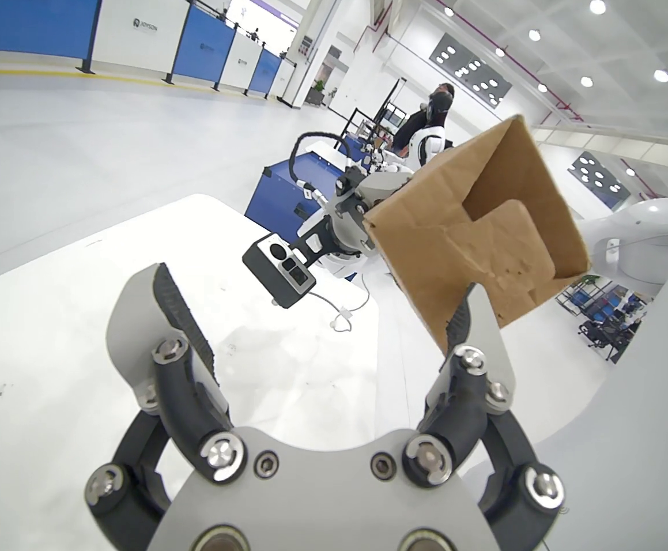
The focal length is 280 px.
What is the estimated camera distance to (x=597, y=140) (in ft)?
17.473

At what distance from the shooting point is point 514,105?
5952 millimetres

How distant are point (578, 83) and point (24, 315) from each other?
25.293 feet

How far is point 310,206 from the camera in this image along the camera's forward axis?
0.810m

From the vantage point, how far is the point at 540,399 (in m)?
2.729

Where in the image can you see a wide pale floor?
(51, 134)

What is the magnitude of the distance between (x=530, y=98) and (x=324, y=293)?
7774mm

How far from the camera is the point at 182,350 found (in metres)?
0.080

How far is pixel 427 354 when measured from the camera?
2249 millimetres

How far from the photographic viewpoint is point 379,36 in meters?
5.695

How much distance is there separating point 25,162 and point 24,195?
0.329 metres

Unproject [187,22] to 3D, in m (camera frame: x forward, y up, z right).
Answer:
(3.330, 3.345, -1.930)

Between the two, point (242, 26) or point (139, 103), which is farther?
point (242, 26)

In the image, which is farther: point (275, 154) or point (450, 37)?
point (450, 37)

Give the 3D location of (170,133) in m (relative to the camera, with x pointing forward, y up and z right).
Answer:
(2.532, 1.376, -1.583)

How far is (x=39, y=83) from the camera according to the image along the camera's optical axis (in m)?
1.944

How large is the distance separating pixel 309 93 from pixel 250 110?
6.932ft

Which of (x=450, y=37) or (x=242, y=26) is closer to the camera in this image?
(x=242, y=26)
